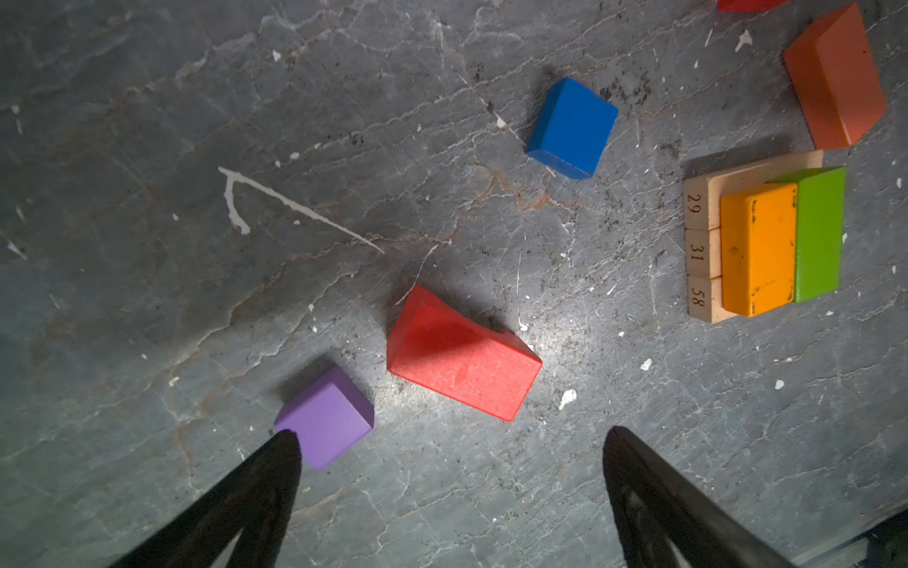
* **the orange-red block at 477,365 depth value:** 13.3 centimetres
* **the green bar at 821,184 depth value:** 15.3 centimetres
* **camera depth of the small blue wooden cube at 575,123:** 13.6 centimetres
